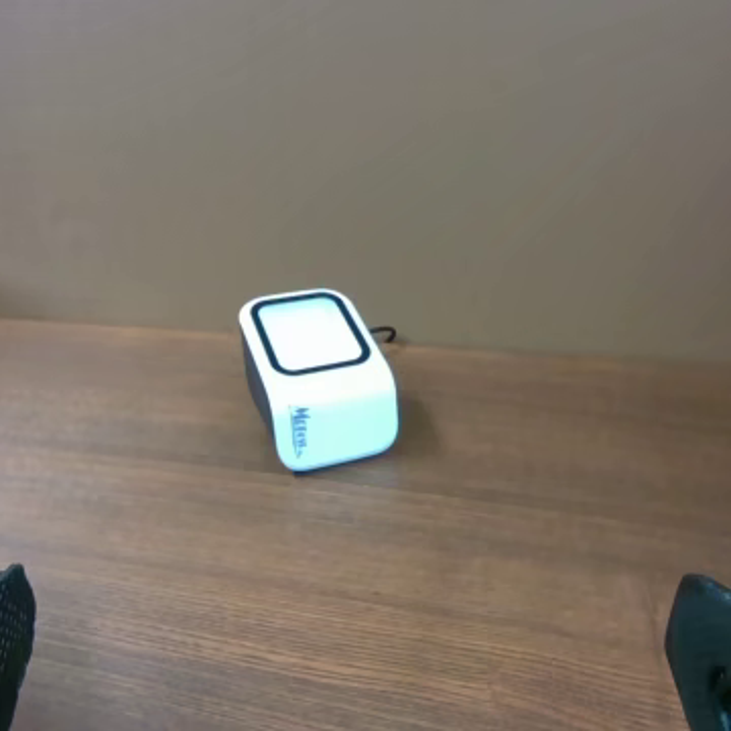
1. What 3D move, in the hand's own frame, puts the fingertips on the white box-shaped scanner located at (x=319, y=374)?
left 23 mm, down 120 mm, forward 331 mm
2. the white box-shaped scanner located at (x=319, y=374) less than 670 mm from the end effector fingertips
yes
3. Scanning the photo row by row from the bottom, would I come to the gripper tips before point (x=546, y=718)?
no
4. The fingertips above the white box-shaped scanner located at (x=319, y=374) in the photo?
no
